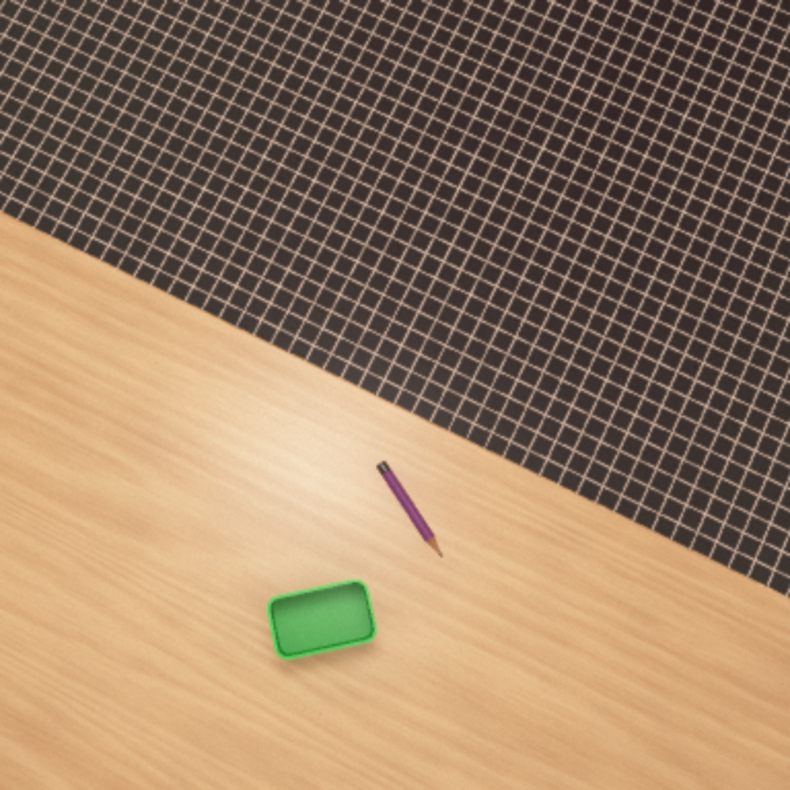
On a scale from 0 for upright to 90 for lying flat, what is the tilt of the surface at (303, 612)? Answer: approximately 90°
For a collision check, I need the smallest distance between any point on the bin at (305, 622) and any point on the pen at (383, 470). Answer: approximately 5.9 cm
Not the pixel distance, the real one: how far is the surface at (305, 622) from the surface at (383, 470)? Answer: approximately 13.5 cm
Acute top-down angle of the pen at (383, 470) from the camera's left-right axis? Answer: approximately 56°
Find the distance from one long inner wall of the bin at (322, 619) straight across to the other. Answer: approximately 4.3 cm
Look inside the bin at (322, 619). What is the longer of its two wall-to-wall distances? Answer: approximately 7.3 cm
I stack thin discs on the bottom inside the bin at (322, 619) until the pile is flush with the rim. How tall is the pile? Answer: approximately 4.1 cm
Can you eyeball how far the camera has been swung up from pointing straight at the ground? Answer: approximately 12°
